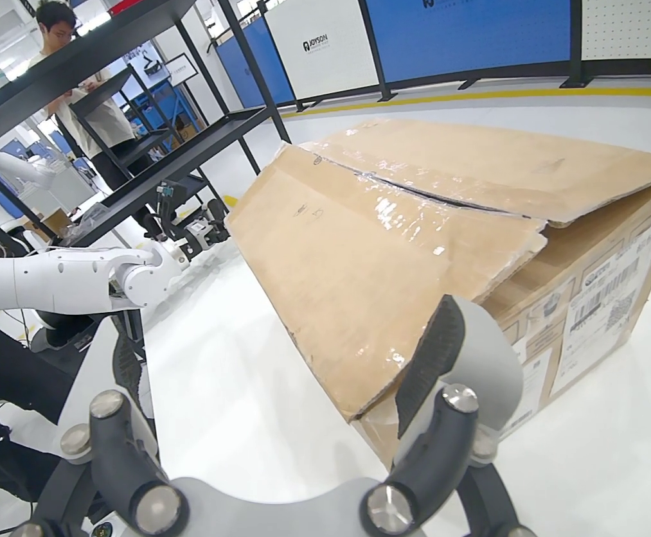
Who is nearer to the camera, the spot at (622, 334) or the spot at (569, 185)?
the spot at (569, 185)
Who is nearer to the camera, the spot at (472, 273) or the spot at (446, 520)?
the spot at (472, 273)
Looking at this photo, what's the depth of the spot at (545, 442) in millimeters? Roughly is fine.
roughly 245 millimeters
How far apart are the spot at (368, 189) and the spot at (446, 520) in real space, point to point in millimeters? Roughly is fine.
roughly 256 millimeters
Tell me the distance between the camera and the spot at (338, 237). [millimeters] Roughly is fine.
roughly 232 millimeters
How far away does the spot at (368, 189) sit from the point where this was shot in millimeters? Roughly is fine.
roughly 247 millimeters
